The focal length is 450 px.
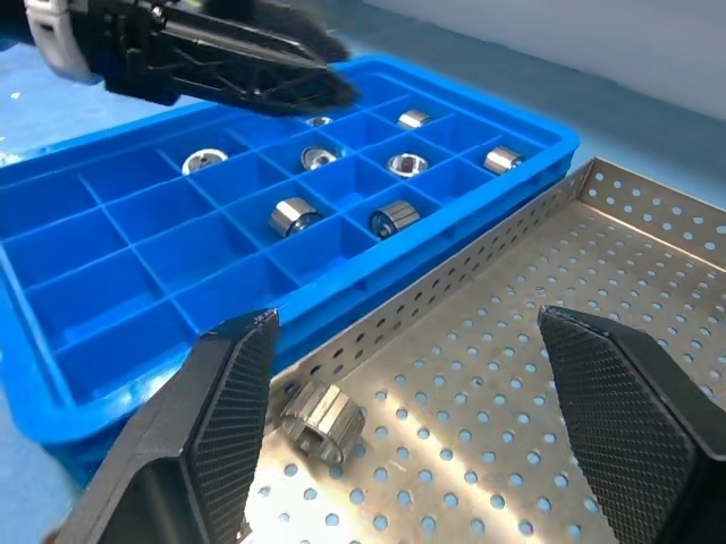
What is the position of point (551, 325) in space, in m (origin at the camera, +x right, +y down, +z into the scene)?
(0.044, 0.012, 0.100)

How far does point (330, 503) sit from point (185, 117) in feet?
0.972

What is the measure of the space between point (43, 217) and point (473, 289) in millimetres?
294

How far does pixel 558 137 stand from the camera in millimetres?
340

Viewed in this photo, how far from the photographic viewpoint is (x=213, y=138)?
369mm

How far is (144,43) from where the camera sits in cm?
18.1

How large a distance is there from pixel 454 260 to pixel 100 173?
0.253m

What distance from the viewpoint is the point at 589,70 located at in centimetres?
56.5

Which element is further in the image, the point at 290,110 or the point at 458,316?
the point at 458,316

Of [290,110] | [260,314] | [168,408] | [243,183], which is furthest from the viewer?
[243,183]

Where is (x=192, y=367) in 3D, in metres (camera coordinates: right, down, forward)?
(-0.027, 0.016, 0.074)

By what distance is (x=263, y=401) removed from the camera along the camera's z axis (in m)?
0.092

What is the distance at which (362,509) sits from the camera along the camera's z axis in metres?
0.200

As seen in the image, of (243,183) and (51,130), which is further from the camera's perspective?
(51,130)

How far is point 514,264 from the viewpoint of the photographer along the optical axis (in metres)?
0.315

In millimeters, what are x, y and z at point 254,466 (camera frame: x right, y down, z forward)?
(-19, 36, 83)

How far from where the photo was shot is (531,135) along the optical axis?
0.353 meters

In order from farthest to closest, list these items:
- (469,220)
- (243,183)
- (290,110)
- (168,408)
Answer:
1. (243,183)
2. (469,220)
3. (290,110)
4. (168,408)

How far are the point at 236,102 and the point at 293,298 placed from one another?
0.093 metres

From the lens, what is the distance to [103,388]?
0.763 ft

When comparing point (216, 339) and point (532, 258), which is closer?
point (216, 339)

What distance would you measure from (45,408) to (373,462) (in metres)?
0.140

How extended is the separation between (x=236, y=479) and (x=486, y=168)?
1.106ft
